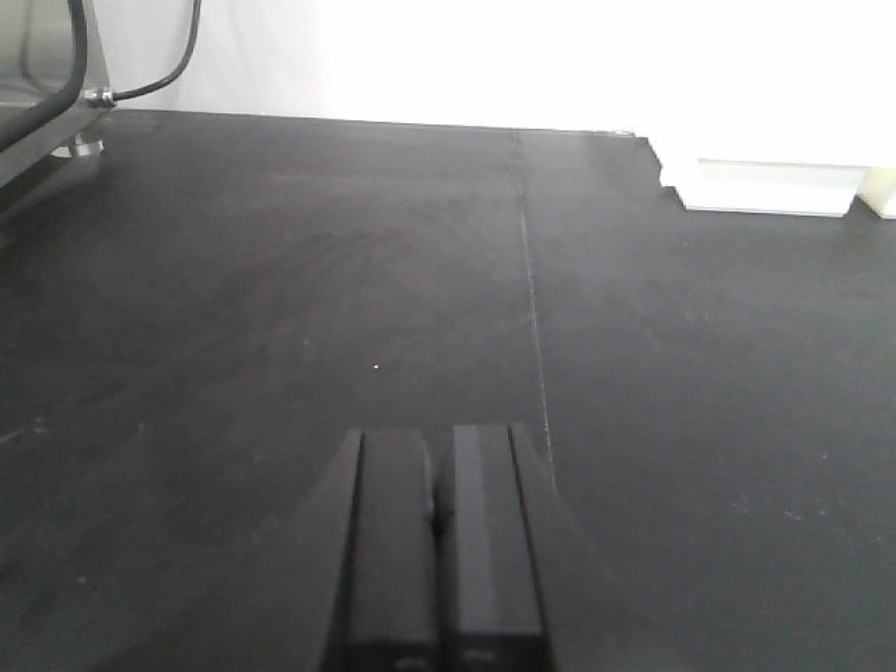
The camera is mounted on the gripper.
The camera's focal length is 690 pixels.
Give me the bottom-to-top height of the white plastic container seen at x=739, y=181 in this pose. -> 1.8in.
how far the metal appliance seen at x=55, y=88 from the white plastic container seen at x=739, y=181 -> 23.7in.
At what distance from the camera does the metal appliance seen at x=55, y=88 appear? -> 24.9in.
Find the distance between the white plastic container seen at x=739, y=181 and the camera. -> 22.1in.
